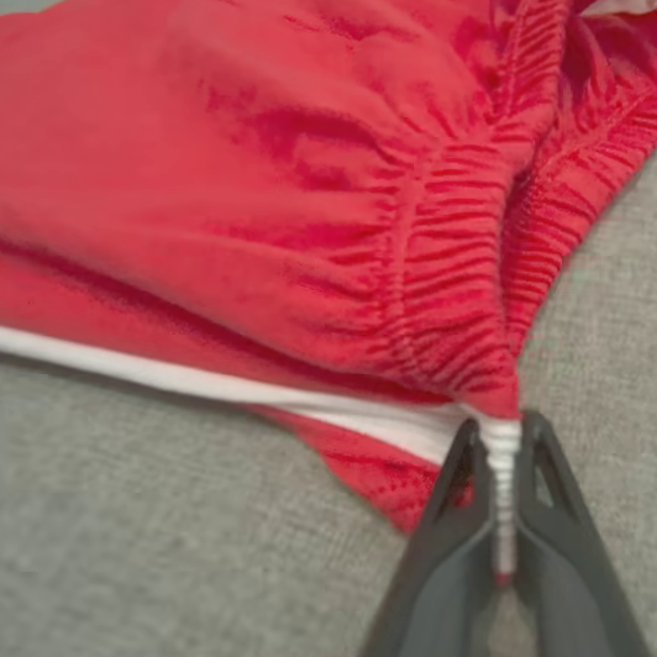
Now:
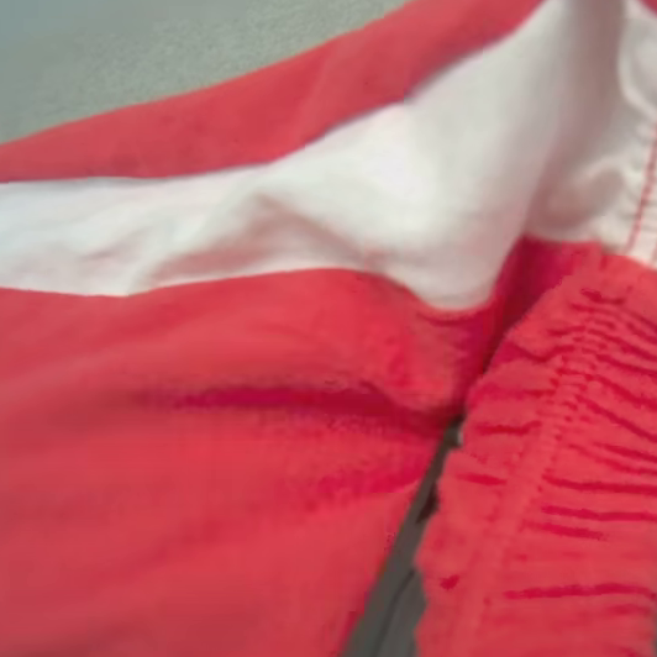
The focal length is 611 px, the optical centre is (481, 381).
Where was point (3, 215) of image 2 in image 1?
out of view
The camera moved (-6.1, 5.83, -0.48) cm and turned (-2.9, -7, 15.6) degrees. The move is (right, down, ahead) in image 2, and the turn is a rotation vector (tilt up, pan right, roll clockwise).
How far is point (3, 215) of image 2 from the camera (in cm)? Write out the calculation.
Same point in image 1: out of view, so can't triangulate
Estimated depth: about 15.5 cm
